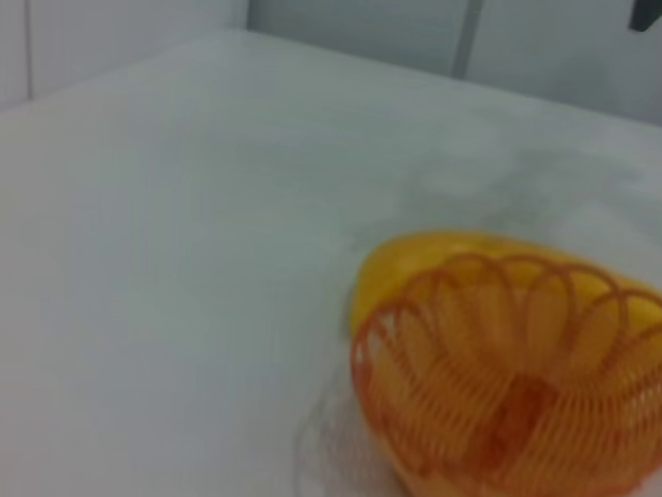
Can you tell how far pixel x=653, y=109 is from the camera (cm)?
Approximately 92.0 cm.
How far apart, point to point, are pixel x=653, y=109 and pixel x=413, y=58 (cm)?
Approximately 26.7 cm.
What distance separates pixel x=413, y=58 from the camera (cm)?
Approximately 99.2 cm.
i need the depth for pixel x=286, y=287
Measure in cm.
Approximately 49.3 cm.
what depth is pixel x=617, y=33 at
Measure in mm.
Approximately 899 mm.
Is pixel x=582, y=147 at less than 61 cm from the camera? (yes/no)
No.
